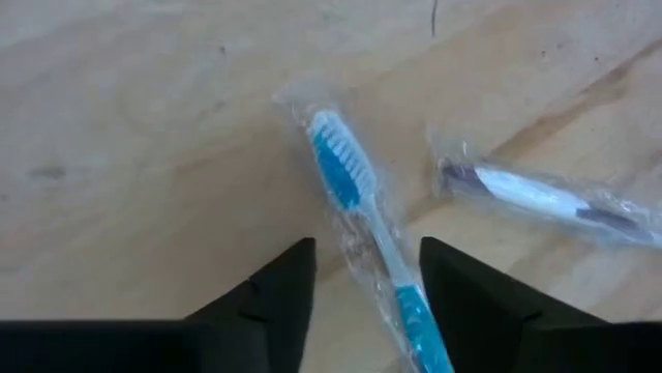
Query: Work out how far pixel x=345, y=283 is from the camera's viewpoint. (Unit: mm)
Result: about 106 millimetres
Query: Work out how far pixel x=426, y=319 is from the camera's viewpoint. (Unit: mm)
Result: about 116 millimetres
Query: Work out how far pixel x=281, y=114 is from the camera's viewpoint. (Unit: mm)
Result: about 98 millimetres
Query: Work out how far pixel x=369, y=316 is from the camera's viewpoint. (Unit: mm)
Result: about 109 millimetres
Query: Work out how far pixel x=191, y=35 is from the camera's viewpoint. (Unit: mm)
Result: about 92 millimetres
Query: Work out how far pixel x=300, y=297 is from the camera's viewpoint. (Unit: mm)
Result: about 85 millimetres
